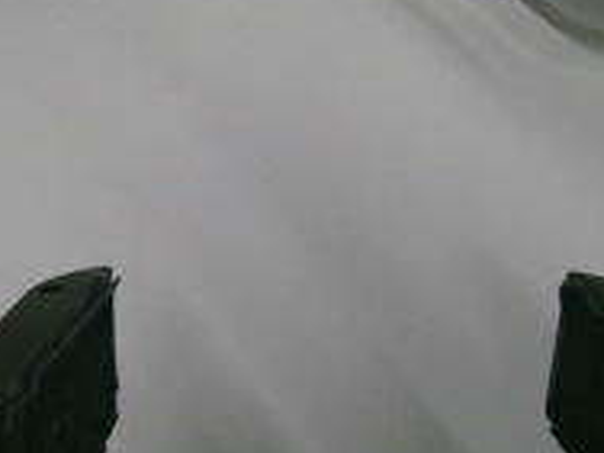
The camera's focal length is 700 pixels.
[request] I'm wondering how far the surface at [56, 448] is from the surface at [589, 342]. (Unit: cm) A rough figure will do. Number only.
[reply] 6
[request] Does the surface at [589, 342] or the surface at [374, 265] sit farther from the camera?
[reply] surface at [374, 265]
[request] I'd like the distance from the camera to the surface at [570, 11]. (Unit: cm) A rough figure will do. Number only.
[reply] 18
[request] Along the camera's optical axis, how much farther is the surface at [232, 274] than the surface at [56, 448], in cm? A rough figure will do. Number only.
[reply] 7
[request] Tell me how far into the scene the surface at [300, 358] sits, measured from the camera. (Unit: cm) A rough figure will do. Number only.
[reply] 13
